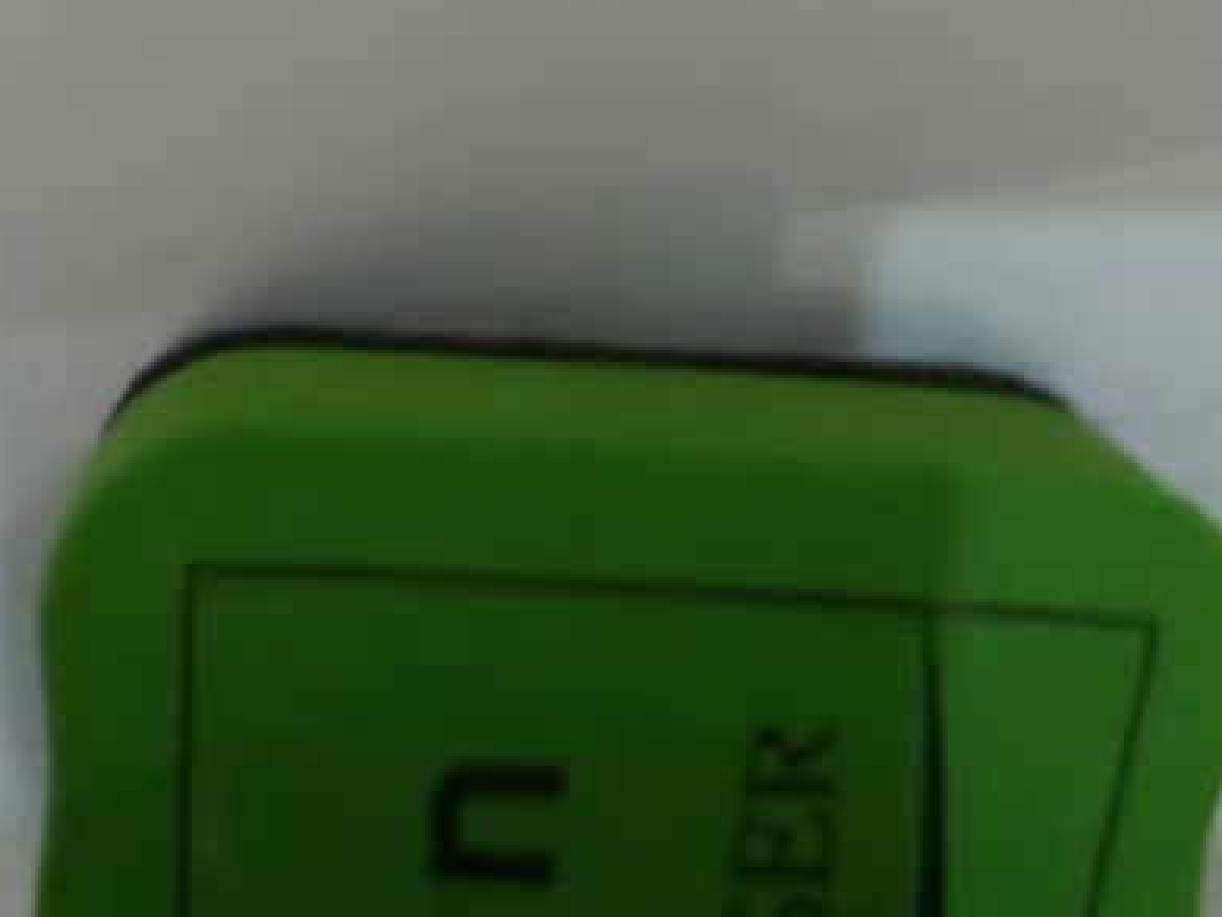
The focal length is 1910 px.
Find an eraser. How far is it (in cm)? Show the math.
Position in the image: (637, 909)
Edge pixels: (42, 894), (1198, 907)
Span in the image = √((1198 - 42)² + (907 - 894)²) = 1156 px
Actual span ≈ 5.4 cm
Distance = focal length × actual span / span in the image = 1910 × 5.4 / 1156 = 8.9 cm
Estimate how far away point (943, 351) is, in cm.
10.1
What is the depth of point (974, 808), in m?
0.089
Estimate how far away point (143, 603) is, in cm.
8.3
